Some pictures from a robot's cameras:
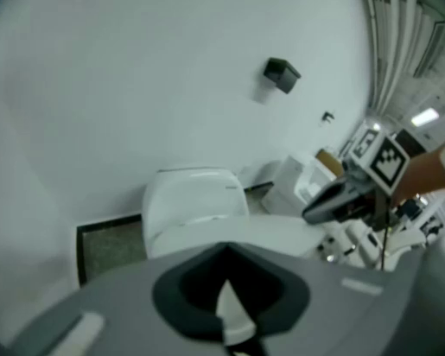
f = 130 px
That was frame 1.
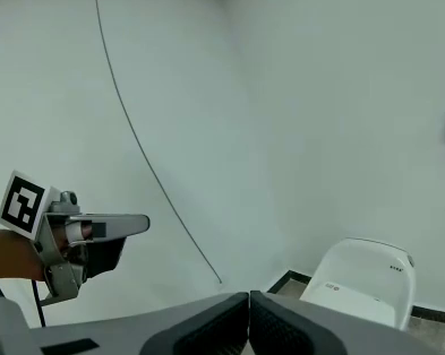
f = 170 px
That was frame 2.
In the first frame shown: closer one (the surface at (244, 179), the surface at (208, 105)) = The surface at (208, 105).
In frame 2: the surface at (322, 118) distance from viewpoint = 78.0 cm.
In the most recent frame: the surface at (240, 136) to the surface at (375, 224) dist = 91.8 cm.
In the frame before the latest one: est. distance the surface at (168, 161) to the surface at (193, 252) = 61.8 cm.
